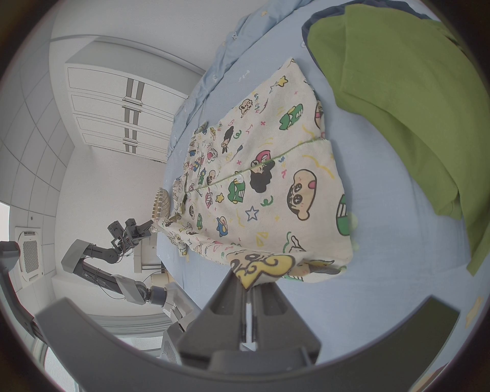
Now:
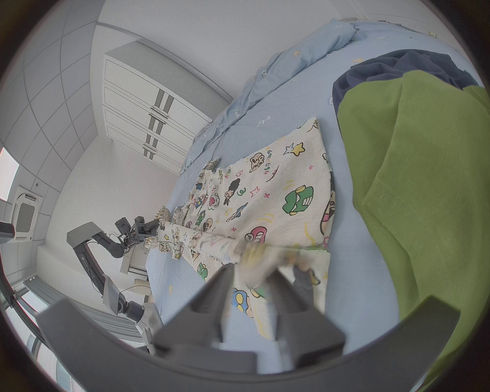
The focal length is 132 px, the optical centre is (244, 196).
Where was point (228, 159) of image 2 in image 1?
[215, 119]
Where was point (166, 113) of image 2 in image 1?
[139, 100]
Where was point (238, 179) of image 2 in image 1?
[231, 127]
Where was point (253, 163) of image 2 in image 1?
[242, 109]
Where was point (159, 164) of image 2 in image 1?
[144, 155]
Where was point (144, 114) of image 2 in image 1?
[117, 108]
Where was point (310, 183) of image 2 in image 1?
[298, 102]
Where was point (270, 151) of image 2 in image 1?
[256, 94]
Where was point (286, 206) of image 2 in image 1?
[282, 126]
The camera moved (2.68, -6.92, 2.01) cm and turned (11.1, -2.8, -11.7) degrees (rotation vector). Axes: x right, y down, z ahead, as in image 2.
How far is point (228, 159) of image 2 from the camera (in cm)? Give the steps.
In image 1: (215, 119)
Lens distortion: too large to triangulate
Depth ≈ 43.0 cm
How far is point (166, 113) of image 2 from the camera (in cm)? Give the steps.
In image 1: (139, 100)
Lens distortion: too large to triangulate
Depth ≈ 119.7 cm
